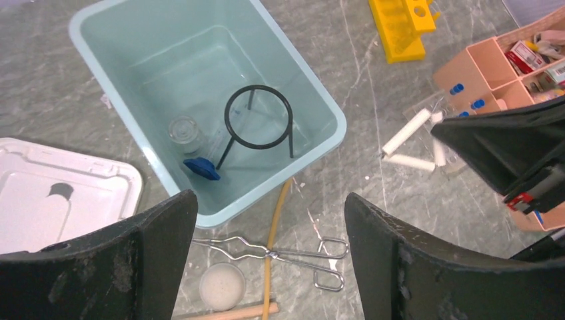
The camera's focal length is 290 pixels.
The off-center distance of the blue cap at x=198, y=165 from the gripper centerline is 109 millimeters left.
The lid at x=69, y=191 is located 393 millimeters from the end effector's fingertips.
The approach depth from the fingertips to the blue cap at x=198, y=165 is about 163 millimeters.
